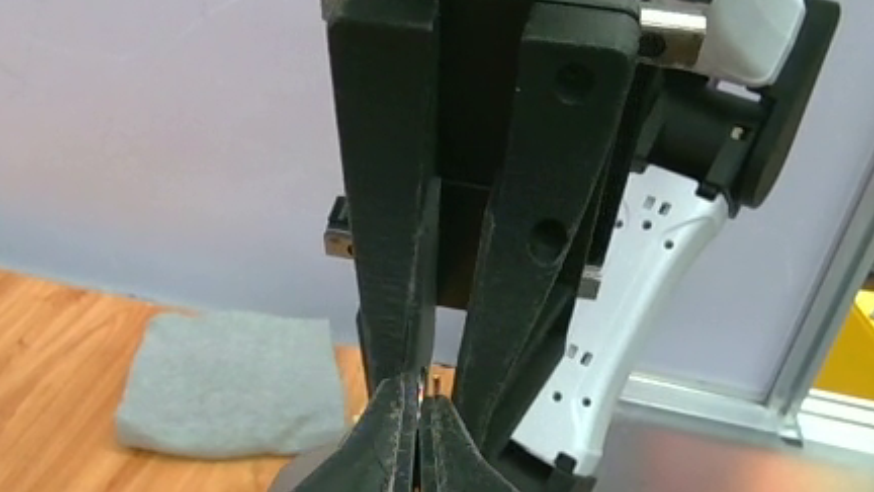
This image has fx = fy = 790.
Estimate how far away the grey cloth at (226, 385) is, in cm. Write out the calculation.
Physical span ≈ 18.6 cm
Endpoints: (128, 385), (340, 385)
Apparent span = 340 − 128 = 212 px
Distance from the camera = focal length × physical span ÷ apparent span = 790 × 18.6 ÷ 212 = 69.3 cm
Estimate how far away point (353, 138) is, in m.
0.17
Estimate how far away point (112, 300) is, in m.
0.83
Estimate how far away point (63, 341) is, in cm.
76.7
